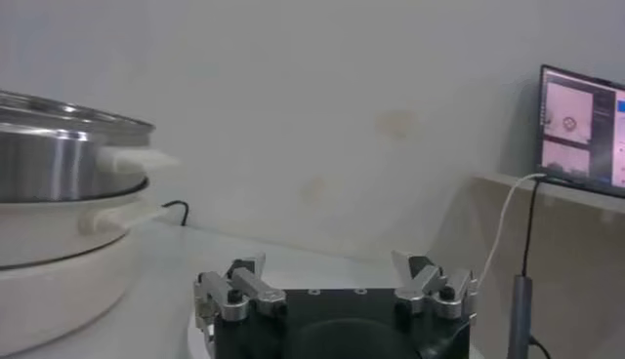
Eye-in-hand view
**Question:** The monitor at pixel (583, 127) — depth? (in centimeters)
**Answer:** It's roughly 66.3 centimeters from the lens.

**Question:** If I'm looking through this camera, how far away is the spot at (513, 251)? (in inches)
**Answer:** Estimated at 25.8 inches.

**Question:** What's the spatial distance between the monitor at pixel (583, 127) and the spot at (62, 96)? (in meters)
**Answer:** Roughly 1.057 meters.

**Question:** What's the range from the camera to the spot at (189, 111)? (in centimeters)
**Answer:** Roughly 65.4 centimeters from the viewpoint.

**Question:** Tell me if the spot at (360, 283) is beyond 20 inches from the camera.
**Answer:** Yes.

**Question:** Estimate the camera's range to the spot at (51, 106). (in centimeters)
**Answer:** I'd estimate 46.9 centimeters.

